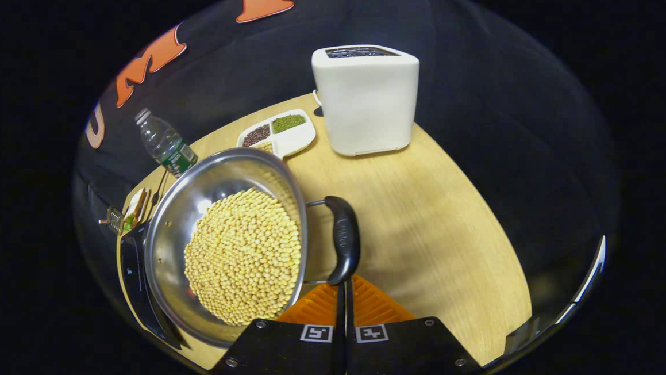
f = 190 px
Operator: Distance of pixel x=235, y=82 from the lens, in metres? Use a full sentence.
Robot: Pixel x=235, y=82 appears at a camera distance of 0.425 m.
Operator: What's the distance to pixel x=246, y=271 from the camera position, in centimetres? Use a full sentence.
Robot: From where the picture was taken, pixel x=246, y=271 is about 18.1 cm away.
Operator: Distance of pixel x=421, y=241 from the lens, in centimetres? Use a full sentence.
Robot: Pixel x=421, y=241 has a depth from the camera of 17.0 cm.
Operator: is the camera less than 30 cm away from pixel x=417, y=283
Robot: Yes.
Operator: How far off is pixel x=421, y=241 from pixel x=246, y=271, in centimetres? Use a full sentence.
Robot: distance from pixel x=246, y=271 to pixel x=421, y=241 is roughly 20.5 cm
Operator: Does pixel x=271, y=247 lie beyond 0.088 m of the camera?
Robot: Yes.
